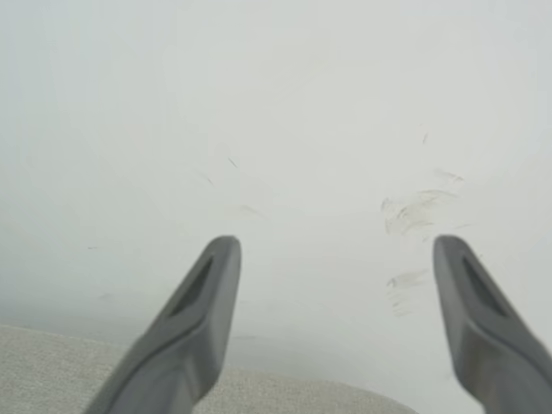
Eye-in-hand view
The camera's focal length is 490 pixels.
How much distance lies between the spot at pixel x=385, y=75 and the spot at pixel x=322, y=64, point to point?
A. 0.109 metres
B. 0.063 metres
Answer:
B. 0.063 metres
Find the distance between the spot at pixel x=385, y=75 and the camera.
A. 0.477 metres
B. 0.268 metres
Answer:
A. 0.477 metres
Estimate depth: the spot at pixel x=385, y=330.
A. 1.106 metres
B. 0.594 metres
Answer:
B. 0.594 metres
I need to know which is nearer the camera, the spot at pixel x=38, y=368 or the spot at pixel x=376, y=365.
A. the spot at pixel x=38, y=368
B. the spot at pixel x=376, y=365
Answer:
A. the spot at pixel x=38, y=368
